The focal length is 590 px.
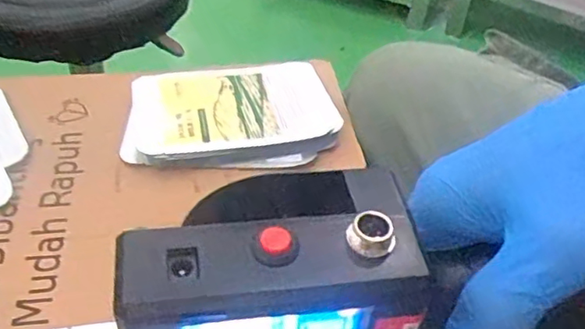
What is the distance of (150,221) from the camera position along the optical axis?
35.8cm

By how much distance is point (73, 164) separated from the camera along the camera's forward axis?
385 millimetres

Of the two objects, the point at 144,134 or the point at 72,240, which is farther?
the point at 144,134

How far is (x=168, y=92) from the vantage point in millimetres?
426

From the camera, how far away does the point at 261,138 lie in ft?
1.298

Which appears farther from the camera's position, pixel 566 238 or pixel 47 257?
pixel 47 257

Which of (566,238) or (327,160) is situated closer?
(566,238)

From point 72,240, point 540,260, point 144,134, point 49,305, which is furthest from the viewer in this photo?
point 144,134

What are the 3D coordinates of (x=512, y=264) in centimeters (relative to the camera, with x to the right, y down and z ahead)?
(7.1, 3.2, 19.2)

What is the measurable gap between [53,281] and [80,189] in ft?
0.232

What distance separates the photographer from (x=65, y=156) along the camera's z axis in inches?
15.29

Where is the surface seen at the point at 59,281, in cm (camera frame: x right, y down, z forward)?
(-12.4, 6.2, 31.6)

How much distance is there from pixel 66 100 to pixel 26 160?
70 mm

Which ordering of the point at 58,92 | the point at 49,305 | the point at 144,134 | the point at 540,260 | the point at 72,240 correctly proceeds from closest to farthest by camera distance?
the point at 540,260, the point at 49,305, the point at 72,240, the point at 144,134, the point at 58,92

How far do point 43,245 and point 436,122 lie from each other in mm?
268

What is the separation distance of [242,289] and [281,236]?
0.77 inches

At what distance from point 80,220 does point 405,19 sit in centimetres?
128.7

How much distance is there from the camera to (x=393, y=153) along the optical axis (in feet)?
1.376

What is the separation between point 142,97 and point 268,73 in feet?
0.311

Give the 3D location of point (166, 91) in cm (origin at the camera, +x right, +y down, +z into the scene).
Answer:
(-9.1, -5.3, 42.7)

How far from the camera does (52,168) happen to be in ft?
1.238

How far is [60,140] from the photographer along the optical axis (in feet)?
1.311

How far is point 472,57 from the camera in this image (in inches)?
16.76
